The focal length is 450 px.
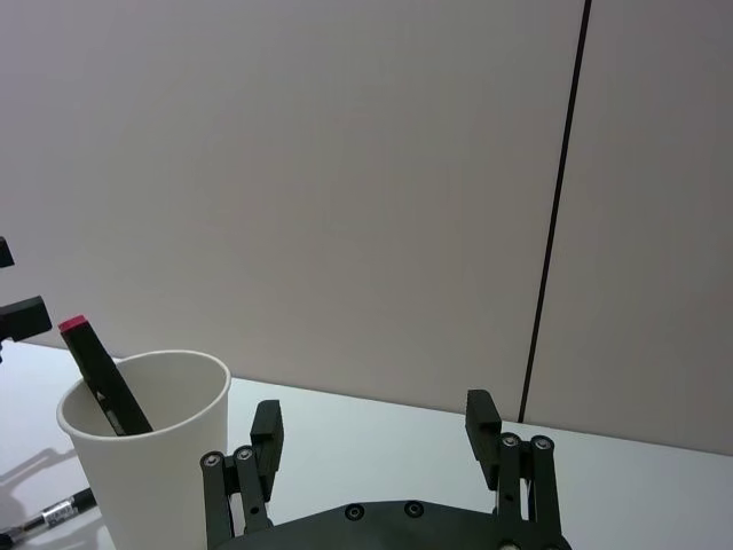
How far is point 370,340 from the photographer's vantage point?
42.5cm

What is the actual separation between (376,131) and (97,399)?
0.266 m

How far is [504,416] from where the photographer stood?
41.4cm

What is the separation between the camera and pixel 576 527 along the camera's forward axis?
1.052 ft

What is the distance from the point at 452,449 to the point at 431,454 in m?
0.020

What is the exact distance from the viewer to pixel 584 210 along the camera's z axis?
0.333 meters

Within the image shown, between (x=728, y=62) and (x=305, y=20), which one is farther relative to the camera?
(x=305, y=20)

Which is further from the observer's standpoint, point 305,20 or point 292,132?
point 292,132

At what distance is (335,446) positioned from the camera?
38.8cm

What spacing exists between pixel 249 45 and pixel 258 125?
0.061 m

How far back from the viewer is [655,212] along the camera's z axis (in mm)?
320

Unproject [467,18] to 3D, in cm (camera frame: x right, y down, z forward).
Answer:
(7.2, -17.8, 31.0)

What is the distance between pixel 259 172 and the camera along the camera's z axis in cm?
39.4

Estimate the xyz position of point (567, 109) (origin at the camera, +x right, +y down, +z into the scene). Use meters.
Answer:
(0.143, -0.116, 0.313)

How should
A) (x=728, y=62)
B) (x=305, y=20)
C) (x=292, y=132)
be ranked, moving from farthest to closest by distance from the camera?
(x=292, y=132)
(x=305, y=20)
(x=728, y=62)

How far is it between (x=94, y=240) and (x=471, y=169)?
0.387 meters

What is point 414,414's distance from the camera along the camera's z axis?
42.2 centimetres

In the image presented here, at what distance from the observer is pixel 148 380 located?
290mm

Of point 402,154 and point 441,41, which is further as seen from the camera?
point 402,154

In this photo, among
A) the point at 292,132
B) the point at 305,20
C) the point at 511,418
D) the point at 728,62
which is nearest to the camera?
the point at 728,62

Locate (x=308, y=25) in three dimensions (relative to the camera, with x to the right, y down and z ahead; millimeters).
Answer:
(-41, -189, 339)

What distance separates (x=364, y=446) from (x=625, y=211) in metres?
0.278

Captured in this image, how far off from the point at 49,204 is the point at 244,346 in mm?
252
